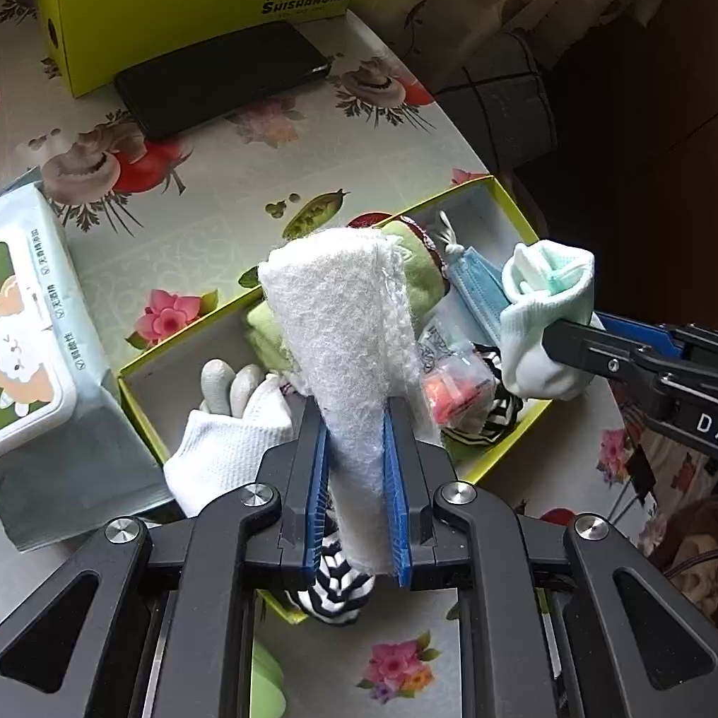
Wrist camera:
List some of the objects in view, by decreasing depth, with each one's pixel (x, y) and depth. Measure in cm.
- blue face mask: [478, 282], 27.6 cm
- black smartphone: [167, 95], 26.7 cm
- green cloth: [425, 282], 24.3 cm
- clear plastic bag: [459, 388], 21.9 cm
- yellow-green open box: [159, 389], 21.0 cm
- black and white striped cloth: [338, 593], 16.7 cm

